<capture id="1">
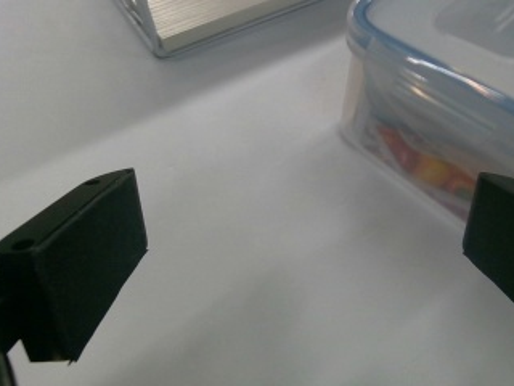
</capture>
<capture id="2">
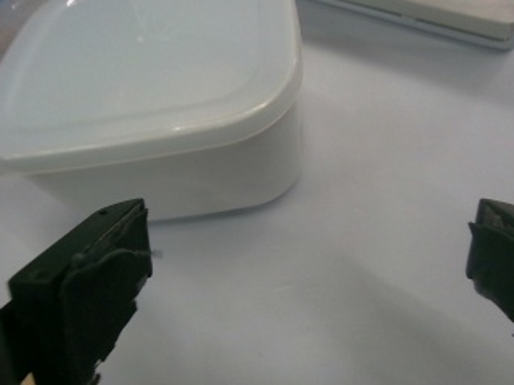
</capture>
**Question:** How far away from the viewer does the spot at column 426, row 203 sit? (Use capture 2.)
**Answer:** Roughly 151mm

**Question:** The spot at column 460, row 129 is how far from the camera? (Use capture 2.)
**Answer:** Roughly 165mm

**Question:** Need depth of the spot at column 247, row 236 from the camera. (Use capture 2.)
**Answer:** Roughly 162mm

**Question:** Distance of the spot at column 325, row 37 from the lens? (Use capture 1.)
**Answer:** Roughly 233mm

